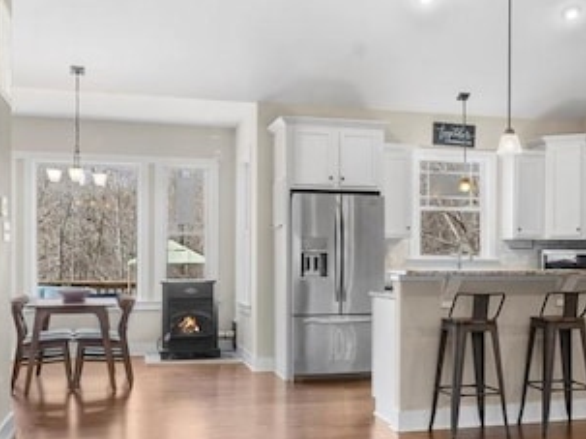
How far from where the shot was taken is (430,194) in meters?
8.62

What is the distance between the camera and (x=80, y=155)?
10.0 meters

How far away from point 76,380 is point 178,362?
1732mm

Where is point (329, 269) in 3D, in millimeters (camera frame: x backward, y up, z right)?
(-7707, -472, 351)

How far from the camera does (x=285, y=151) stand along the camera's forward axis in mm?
7872

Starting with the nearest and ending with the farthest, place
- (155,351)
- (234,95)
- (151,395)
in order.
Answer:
1. (151,395)
2. (234,95)
3. (155,351)

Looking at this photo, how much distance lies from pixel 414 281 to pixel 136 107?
15.7 feet

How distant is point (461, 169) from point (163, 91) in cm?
314

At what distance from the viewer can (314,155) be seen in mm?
7848

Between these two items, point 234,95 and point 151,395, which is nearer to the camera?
point 151,395

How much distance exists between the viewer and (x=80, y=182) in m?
9.91

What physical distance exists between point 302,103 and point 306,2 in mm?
1472

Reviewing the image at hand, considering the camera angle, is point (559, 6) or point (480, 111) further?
point (480, 111)

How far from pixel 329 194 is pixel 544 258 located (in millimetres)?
2433

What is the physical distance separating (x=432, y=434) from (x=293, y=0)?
3.82 meters

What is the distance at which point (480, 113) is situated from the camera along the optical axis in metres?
8.68

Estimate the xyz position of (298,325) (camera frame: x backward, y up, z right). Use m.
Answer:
(-7.59, -0.98, 0.06)

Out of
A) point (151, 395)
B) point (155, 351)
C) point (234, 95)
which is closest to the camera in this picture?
point (151, 395)

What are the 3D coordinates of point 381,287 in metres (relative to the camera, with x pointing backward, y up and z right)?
(-7.83, -0.65, 0.86)

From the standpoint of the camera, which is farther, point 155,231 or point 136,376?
point 155,231

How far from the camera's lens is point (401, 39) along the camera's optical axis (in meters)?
7.56

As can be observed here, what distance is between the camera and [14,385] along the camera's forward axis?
735 cm

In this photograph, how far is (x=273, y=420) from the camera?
575 cm
